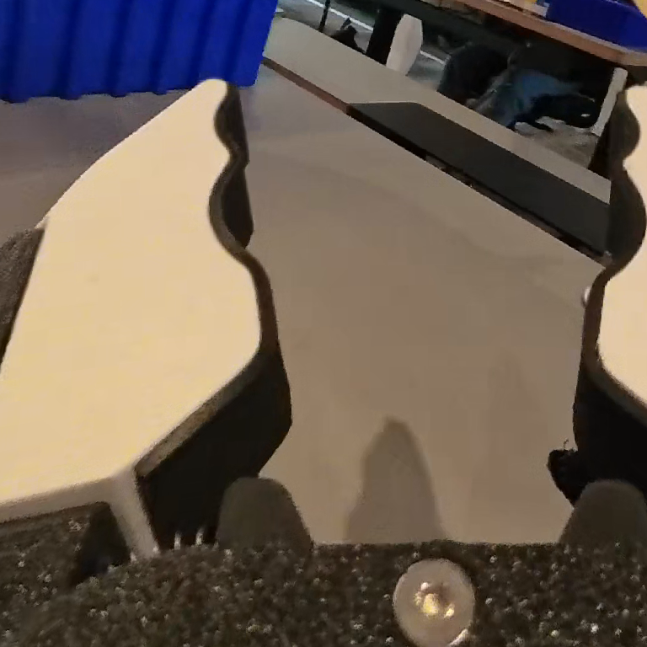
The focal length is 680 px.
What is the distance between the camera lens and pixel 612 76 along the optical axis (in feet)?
7.054

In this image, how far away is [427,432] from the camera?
258 mm

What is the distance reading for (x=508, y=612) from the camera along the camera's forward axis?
0.177ft

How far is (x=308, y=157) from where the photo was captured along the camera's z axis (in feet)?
1.445

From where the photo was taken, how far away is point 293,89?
0.558 m

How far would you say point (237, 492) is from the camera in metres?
0.067

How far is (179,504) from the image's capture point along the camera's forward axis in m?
0.075

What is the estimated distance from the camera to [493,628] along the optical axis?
0.054 metres
